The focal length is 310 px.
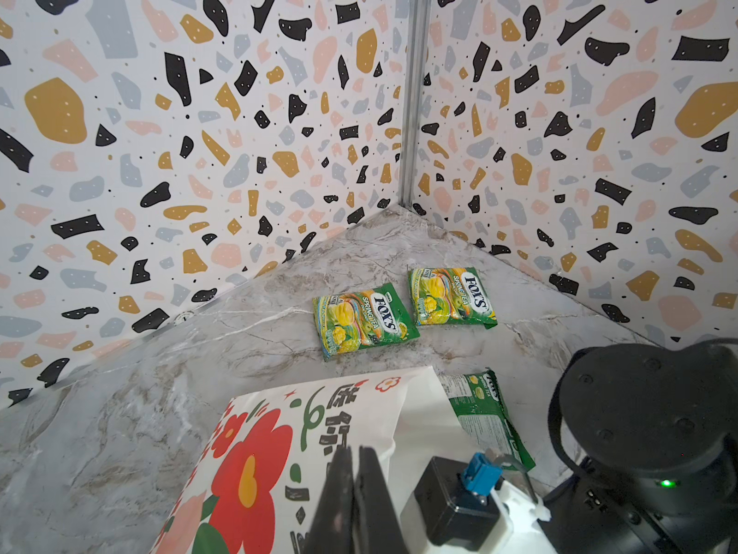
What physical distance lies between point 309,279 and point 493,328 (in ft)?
1.207

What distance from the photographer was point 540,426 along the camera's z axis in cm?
43.0

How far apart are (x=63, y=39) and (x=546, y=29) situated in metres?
0.676

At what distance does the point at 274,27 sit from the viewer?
1.633ft

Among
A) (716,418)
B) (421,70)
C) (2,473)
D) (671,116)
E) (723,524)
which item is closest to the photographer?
(716,418)

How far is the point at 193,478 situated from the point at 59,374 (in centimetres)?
40.2

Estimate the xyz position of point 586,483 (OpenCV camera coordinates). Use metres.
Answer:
(0.129, 0.115, 0.182)

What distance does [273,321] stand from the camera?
0.563 meters

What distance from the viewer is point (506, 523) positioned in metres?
0.155

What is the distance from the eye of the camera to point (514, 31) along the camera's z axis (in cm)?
56.9

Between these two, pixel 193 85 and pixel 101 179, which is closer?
pixel 101 179

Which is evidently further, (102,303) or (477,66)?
(477,66)

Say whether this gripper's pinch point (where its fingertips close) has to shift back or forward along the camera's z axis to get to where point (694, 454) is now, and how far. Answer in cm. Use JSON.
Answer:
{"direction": "forward", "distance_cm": 2.8}

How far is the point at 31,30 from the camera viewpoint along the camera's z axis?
336 mm

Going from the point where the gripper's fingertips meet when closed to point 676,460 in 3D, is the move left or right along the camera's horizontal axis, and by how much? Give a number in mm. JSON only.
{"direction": "right", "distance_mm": 124}

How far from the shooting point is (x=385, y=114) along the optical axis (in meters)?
0.726

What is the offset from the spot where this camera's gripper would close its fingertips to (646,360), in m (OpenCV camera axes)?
(0.131, -0.020, 0.053)

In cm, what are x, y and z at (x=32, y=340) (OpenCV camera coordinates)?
(-51.2, 8.9, 44.7)

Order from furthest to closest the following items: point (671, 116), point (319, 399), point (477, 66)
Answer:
point (477, 66)
point (671, 116)
point (319, 399)

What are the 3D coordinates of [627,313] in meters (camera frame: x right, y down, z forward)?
(0.498, 0.068, 0.606)

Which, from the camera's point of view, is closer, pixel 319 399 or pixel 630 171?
pixel 319 399

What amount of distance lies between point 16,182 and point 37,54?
14.2cm

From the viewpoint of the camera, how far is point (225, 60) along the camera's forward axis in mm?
471

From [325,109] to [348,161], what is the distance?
12.1cm

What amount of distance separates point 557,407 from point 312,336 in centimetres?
42.1

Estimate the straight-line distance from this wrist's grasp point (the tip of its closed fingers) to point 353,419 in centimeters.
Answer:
12.1

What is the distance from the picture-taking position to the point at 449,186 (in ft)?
2.587
